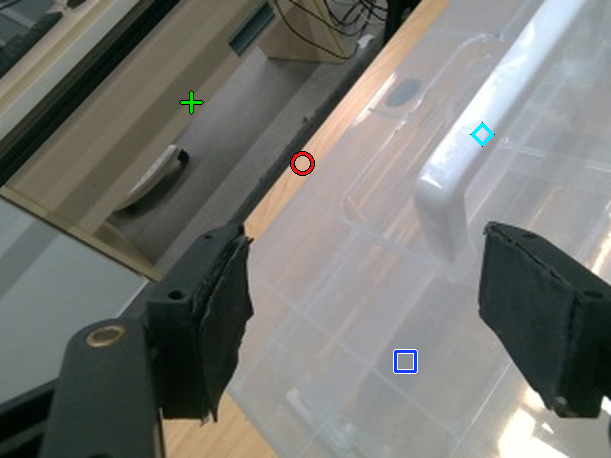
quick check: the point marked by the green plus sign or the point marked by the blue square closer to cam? point marked by the blue square
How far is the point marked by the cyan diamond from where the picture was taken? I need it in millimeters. 121
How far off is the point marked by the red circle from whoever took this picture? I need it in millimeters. 528
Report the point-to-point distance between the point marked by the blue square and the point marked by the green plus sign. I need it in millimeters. 1325
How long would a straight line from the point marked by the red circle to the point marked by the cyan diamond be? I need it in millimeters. 415
